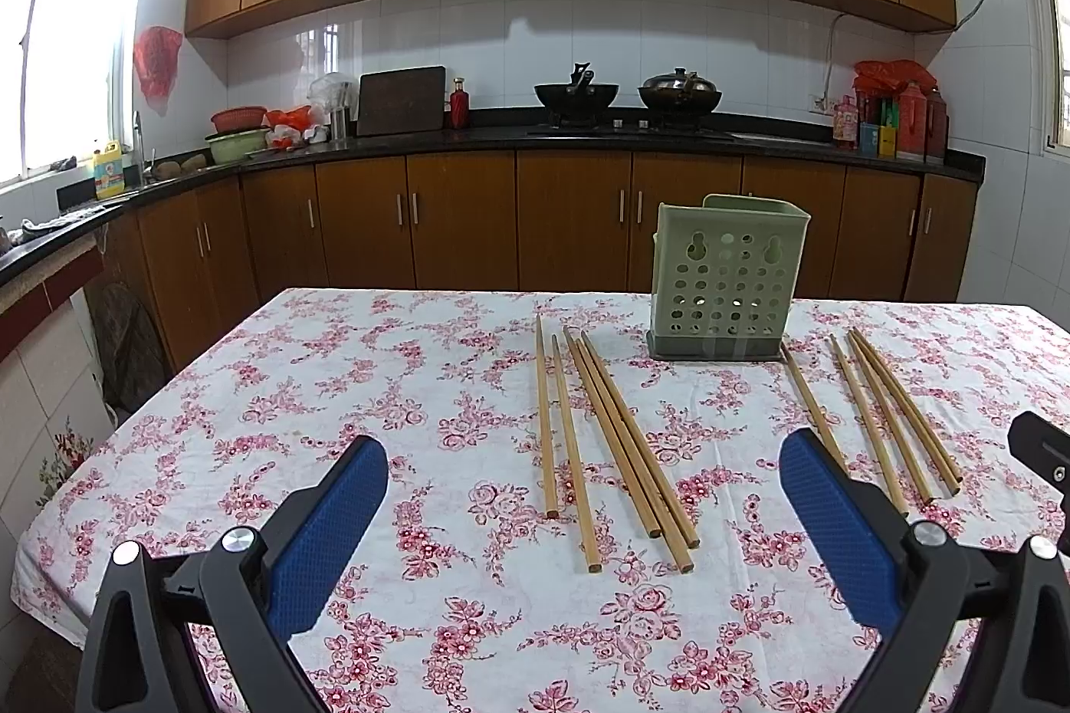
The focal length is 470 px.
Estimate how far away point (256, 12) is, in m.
1.477
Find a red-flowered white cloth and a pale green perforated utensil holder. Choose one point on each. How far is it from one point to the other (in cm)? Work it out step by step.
Red-flowered white cloth: at (431, 386), depth ≈ 38.1 cm
Pale green perforated utensil holder: at (723, 278), depth ≈ 40.1 cm
Offset across the image ≈ 26.6 cm
Depth offset = 40.1 − 38.1 = 2.0 cm
Distance = √(offset across the image² + depth offset²) = √(26.6² + 2.0²) = 26.7 cm
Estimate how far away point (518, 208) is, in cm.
155.9
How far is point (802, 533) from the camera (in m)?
0.236
